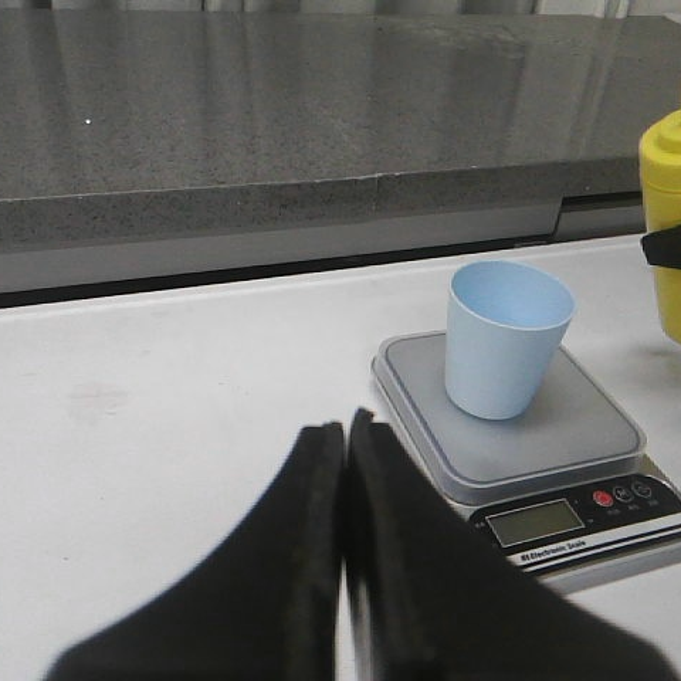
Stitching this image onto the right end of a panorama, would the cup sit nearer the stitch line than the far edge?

no

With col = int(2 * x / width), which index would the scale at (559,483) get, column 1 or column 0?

column 1

